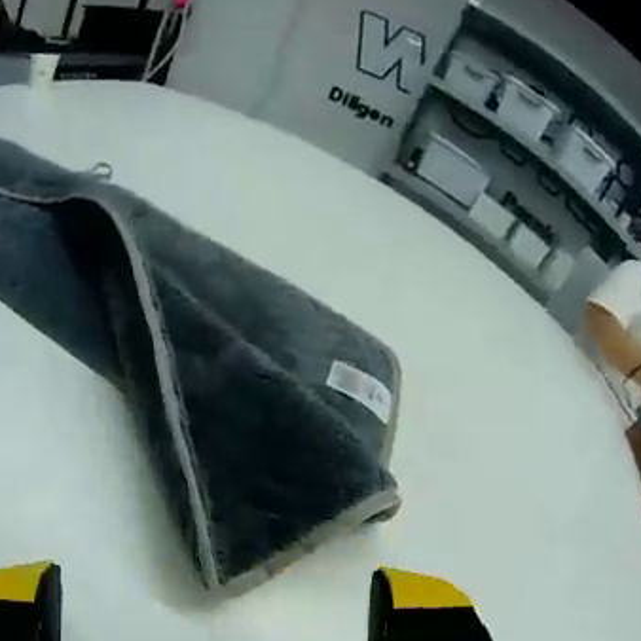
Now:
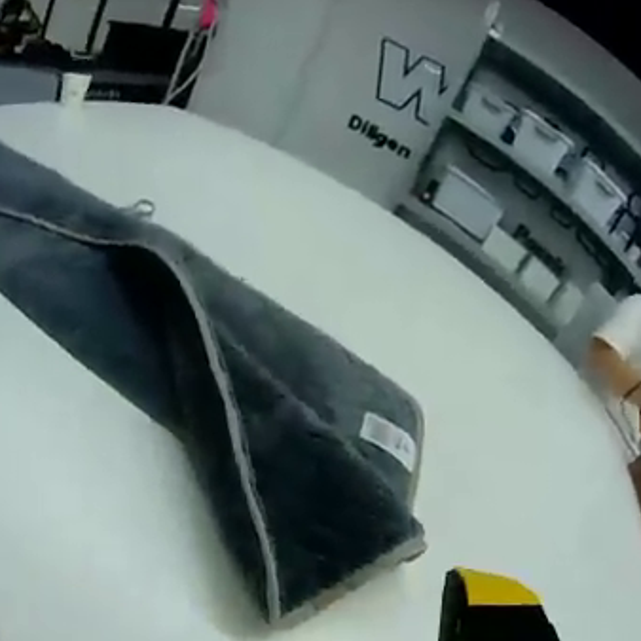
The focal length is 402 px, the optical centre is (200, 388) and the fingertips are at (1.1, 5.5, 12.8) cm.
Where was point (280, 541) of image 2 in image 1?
[216, 492]
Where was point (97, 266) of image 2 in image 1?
[45, 226]
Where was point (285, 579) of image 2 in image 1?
[226, 537]
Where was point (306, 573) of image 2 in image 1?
[255, 533]
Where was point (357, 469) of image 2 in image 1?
[313, 413]
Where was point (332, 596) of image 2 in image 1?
[288, 558]
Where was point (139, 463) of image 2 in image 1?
[82, 422]
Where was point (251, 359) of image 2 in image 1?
[199, 304]
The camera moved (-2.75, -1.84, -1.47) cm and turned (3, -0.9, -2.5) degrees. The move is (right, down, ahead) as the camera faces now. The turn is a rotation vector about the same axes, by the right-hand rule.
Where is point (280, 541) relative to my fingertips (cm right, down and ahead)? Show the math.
In image 1: (216, 492)
Lens distortion: too large to triangulate
Depth ≈ 18.7 cm
Right of the camera ≈ 4.0 cm
Down from the camera ≈ 7.6 cm
From the fingertips = (right, down, depth) − fingertips = (4.0, 7.6, 18.7) − (1.1, 5.5, 12.8) = (2.9, 2.1, 5.9) cm
Between the fingers? no
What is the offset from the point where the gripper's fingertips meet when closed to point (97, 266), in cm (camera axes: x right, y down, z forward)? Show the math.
In image 1: (45, 226)
Lens distortion: too large to triangulate
Depth ≈ 30.3 cm
Right of the camera ≈ -8.2 cm
Down from the camera ≈ -9.7 cm
From the fingertips = (right, down, depth) − fingertips = (-8.2, -9.7, 30.3) − (1.1, 5.5, 12.8) = (-9.3, -15.2, 17.5) cm
Between the fingers? no
